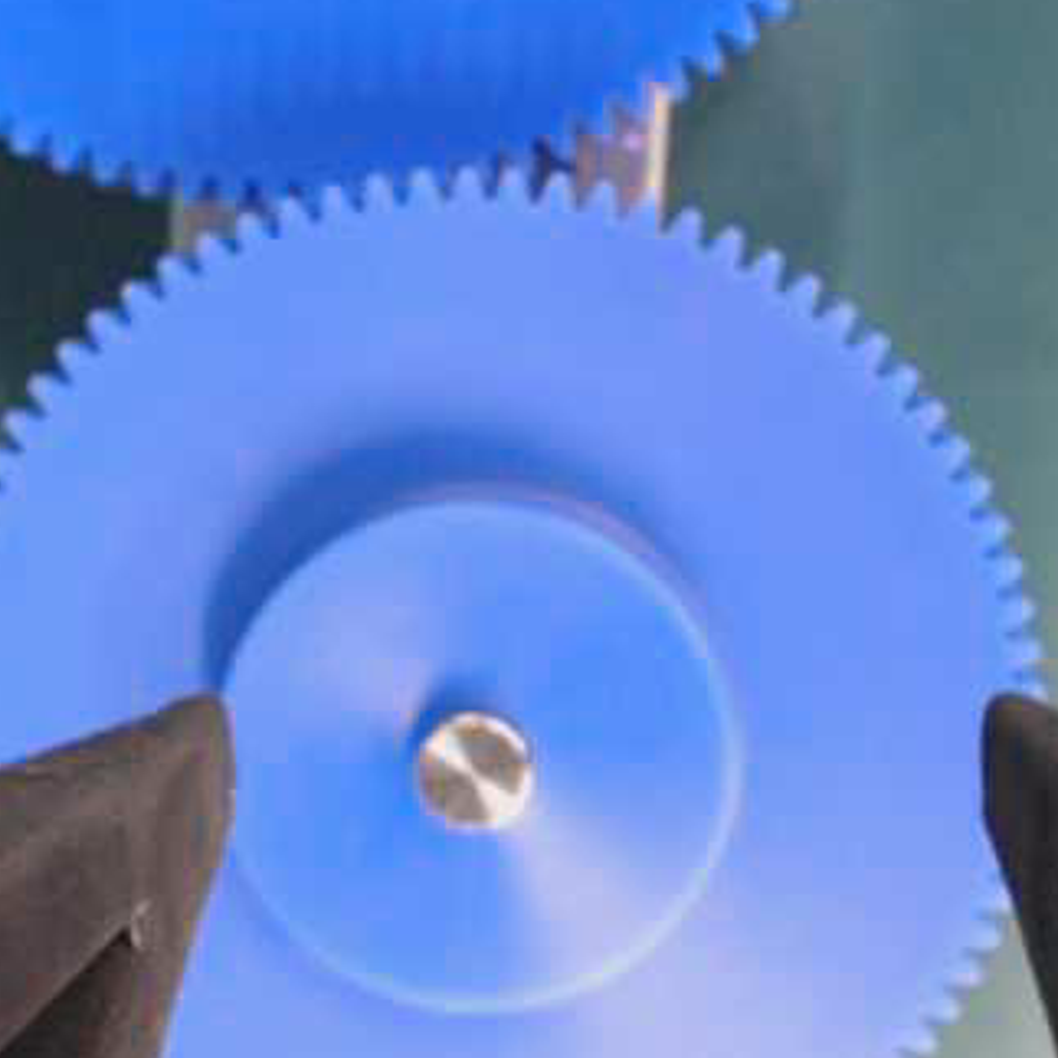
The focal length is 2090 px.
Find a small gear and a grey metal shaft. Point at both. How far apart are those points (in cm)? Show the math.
Small gear: pixel (483, 696), depth ≈ 19.1 cm
Grey metal shaft: pixel (476, 768), depth ≈ 19.0 cm
Offset in the image plane ≈ 0.7 cm
Depth offset = 19.1 - 19.0 = 0.1 cm
Distance = √(offset in the image plane² + depth offset²) = √(0.7² + 0.1²) = 0.7 cm
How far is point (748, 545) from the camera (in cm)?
19.5
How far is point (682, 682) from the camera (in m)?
0.19
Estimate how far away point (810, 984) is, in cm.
20.4
